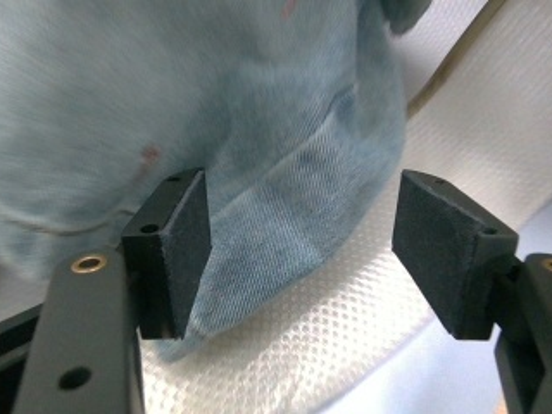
pixel (335,266) ↔ pixel (376,395) distance (inches) = 2.0
spatial distance pixel (306,394) to pixel (57,195) (inches) = 3.8
pixel (376,395) depth estimate (inches) = 5.4
Euclidean distance pixel (292,340) to pixel (532,150) (inches) = 6.2
pixel (292,340) distance from lens (inches) = 5.3
